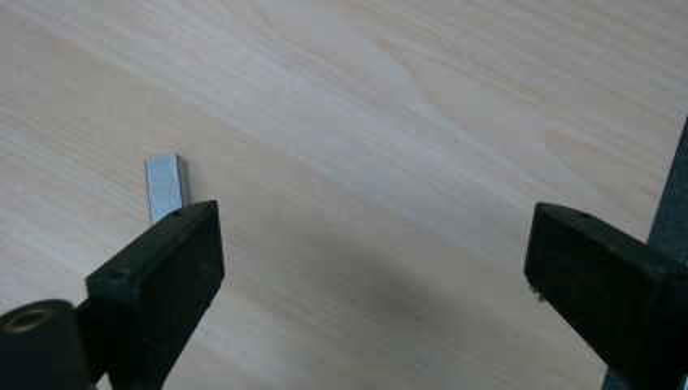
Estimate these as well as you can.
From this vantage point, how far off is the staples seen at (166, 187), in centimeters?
13.6 centimetres
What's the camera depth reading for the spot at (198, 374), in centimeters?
13.2 centimetres
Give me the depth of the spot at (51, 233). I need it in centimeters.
14.1 centimetres
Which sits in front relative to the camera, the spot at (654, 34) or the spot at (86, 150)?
the spot at (86, 150)
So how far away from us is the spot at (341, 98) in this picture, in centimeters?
15.8 centimetres
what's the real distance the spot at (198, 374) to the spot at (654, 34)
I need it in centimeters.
25.7 centimetres
